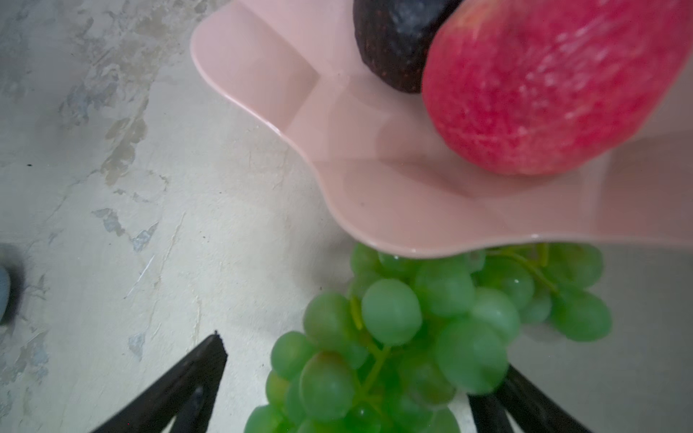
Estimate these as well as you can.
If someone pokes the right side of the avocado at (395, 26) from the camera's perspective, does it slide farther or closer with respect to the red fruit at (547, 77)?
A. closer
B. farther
B
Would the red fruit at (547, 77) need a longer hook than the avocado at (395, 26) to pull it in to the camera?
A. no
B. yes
A
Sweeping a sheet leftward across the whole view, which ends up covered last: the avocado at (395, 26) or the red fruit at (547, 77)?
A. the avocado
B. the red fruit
A
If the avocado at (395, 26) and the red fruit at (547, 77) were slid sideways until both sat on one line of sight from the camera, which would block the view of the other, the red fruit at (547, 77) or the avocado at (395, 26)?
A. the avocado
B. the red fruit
B
